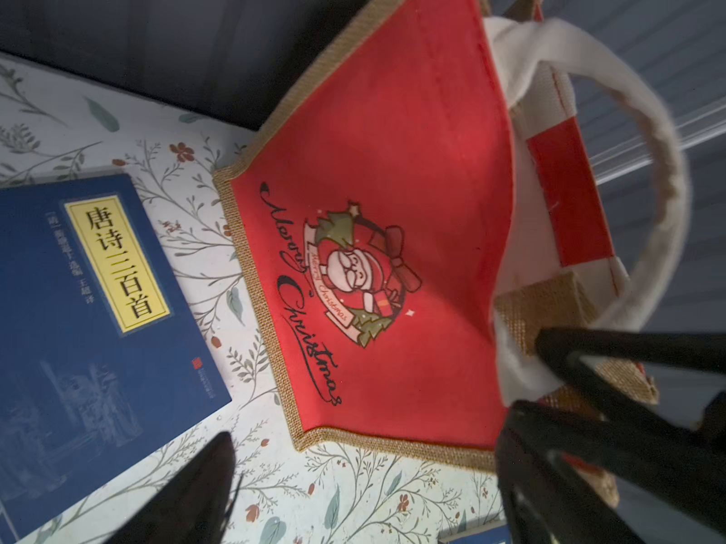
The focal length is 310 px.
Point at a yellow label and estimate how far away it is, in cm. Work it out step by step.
Position in the image: (98, 216)
Endpoints: (90, 199), (146, 323)
Size in pixels = sqrt((146 - 90)^2 + (323 - 199)^2) = 136 px
Actual size: about 9.2 cm
Distance from the camera = focal length * actual size / size in pixels = 310 * 9.2 / 136 = 21.0 cm
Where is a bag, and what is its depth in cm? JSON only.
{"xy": [385, 186], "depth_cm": 16.9}
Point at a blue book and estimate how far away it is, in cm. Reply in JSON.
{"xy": [74, 375], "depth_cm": 19.3}
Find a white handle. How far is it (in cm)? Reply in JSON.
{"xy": [524, 44], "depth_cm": 12.4}
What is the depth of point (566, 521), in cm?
6.3
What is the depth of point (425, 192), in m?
0.154
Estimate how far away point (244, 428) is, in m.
0.254
